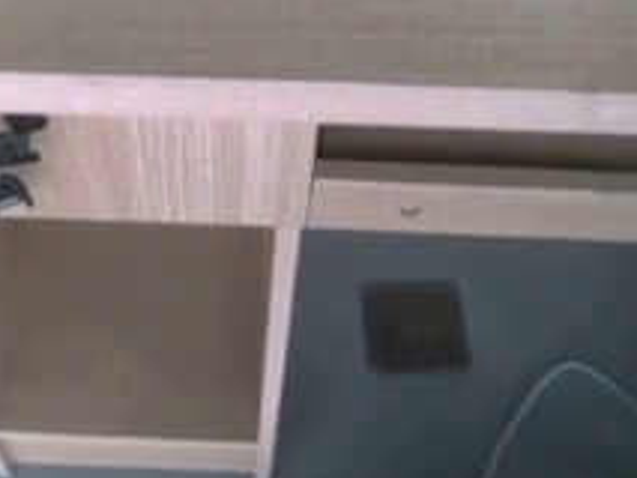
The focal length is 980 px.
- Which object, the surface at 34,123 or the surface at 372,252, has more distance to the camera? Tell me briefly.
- I'd go with the surface at 372,252.
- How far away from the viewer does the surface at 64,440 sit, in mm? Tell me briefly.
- Estimated at 900 mm.
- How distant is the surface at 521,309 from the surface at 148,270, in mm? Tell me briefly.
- roughly 425 mm
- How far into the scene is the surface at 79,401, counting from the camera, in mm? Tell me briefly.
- That's 913 mm.
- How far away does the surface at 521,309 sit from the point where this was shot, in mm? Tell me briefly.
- 1146 mm or so.
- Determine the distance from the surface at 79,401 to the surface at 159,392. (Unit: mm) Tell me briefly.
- Around 75 mm, point to point.
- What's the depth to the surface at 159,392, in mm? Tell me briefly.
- Approximately 926 mm.
